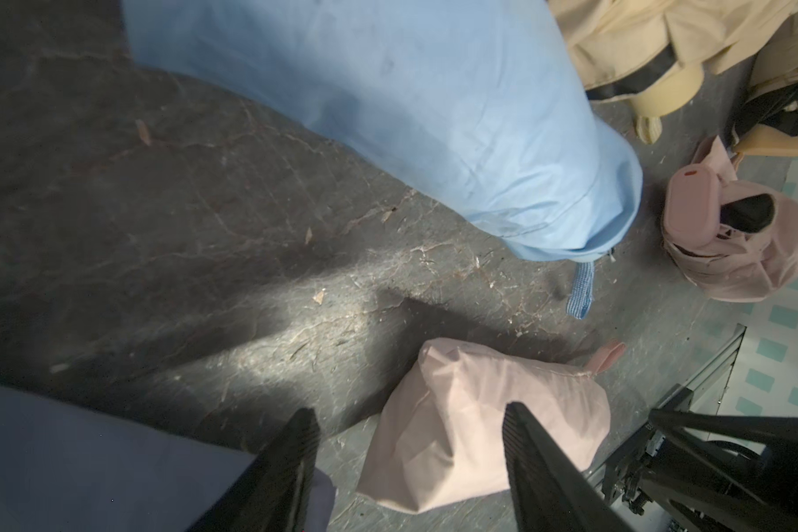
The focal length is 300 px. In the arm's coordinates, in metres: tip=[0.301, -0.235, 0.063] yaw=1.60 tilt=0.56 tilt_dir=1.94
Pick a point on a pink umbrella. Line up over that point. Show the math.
Pink umbrella: pixel (738, 240)
Spot straight below the gripper: (353, 349)
Offset right in the image ≈ 0.262 m
Offset up in the image ≈ 0.026 m
Image right, in the arm's axes = (cos(yaw), sin(yaw)) = (cos(1.60), sin(1.60)) = (-0.029, 1.000)
Image up, in the arm's axes = (-sin(yaw), cos(yaw)) = (-1.000, -0.029)
Move = offset right × image right + offset up × image up = 0.262 × (-0.029, 1.000) + 0.026 × (-1.000, -0.029) = (-0.034, 0.261) m
New position = tip + move = (0.301, -0.235) + (-0.034, 0.261) = (0.267, 0.026) m
Distance to move = √((-0.034)² + 0.261²) = 0.263 m
Lined up before the move (within 0.02 m)? 0.263 ≥ 0.02, so no
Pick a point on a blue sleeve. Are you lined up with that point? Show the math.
Blue sleeve: pixel (439, 115)
Spot straight below the gripper: (353, 349)
Offset right in the image ≈ 0.012 m
Offset up in the image ≈ 0.088 m
Image right, in the arm's axes = (cos(yaw), sin(yaw)) = (cos(1.60), sin(1.60)) = (-0.029, 1.000)
Image up, in the arm's axes = (-sin(yaw), cos(yaw)) = (-1.000, -0.029)
Move = offset right × image right + offset up × image up = 0.012 × (-0.029, 1.000) + 0.088 × (-1.000, -0.029) = (-0.088, 0.009) m
New position = tip + move = (0.301, -0.235) + (-0.088, 0.009) = (0.213, -0.226) m
Distance to move = √((-0.088)² + 0.009²) = 0.088 m
Lined up (within 0.02 m)? 0.088 ≥ 0.02, so no
